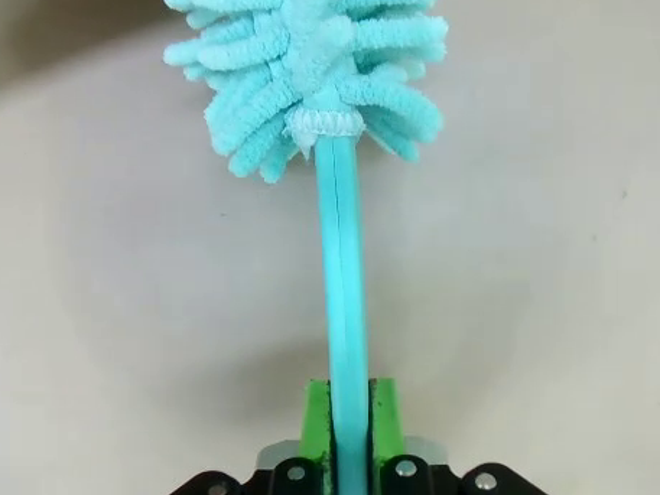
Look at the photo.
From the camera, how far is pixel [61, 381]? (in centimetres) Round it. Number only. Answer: 22
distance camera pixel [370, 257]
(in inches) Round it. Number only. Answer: 8
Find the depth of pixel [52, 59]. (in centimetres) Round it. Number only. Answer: 20
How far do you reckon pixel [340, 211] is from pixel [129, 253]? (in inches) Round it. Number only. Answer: 5
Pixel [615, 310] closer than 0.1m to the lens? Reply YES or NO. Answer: NO
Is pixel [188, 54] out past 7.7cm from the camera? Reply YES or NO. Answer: YES
